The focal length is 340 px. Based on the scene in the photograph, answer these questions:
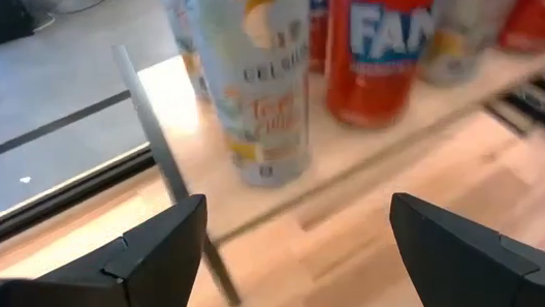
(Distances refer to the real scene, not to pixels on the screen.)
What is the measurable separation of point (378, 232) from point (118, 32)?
2367mm

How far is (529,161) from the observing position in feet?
1.31

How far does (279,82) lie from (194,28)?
0.147ft

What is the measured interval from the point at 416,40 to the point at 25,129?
6.803 ft

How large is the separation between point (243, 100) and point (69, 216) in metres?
0.35

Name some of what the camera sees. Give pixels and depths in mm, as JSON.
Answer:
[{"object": "red can", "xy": [383, 35], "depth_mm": 186}, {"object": "board", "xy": [455, 102], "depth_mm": 268}, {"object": "pale can", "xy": [260, 78], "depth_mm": 154}]

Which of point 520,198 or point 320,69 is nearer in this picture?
point 320,69

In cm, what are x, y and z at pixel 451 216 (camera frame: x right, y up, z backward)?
(4.6, -1.6, -8.5)

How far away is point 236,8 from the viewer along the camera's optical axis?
0.414 ft

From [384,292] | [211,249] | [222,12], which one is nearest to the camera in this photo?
[222,12]

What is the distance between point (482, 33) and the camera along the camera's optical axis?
9.38 inches

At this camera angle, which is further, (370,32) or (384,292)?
(384,292)

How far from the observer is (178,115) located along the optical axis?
28.2 cm

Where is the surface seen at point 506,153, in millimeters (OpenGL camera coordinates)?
(287, 0, -408)

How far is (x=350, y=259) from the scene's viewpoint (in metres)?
0.34

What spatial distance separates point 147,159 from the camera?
427mm

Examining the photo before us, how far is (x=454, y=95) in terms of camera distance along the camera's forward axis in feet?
0.89

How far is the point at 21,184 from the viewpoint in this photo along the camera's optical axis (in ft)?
4.98
